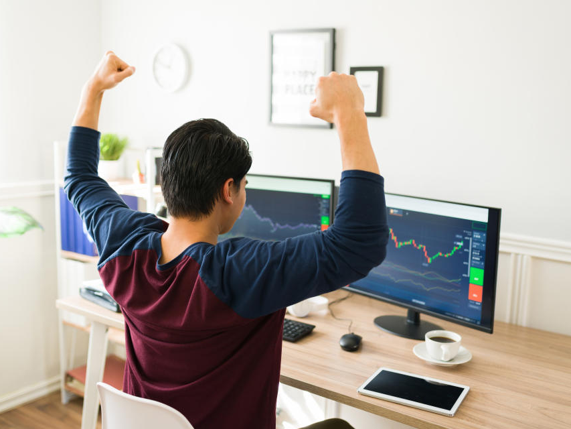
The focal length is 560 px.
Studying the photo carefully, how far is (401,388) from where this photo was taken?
1411 millimetres

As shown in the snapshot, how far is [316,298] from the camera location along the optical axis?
2016 mm

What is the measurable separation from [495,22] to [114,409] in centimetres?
166

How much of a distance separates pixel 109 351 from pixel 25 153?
1.18 meters

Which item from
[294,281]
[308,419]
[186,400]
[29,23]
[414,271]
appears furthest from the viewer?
[29,23]

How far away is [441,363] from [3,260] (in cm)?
218

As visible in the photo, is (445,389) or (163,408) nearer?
(163,408)

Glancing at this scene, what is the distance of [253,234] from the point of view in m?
2.17

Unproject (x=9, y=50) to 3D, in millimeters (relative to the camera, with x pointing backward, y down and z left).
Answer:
(-2674, -767, 1296)

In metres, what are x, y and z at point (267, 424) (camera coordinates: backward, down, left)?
(-1.18, 0.44, 0.04)

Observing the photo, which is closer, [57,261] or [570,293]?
[570,293]

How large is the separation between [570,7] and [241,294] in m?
1.47

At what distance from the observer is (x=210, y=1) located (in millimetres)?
2621

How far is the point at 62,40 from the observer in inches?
114

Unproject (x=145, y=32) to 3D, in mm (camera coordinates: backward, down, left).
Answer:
(-2873, -920, 708)

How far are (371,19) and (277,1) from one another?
466mm

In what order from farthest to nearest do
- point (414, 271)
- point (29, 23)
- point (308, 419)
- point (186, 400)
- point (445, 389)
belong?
point (29, 23) > point (308, 419) > point (414, 271) > point (445, 389) > point (186, 400)

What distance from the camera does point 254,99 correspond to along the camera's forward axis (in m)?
2.54

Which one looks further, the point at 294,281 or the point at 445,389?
the point at 445,389

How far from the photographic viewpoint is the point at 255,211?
2140 millimetres

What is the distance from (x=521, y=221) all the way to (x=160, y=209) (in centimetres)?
129

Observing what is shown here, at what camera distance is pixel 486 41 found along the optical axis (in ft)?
6.31

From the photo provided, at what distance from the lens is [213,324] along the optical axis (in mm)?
1046
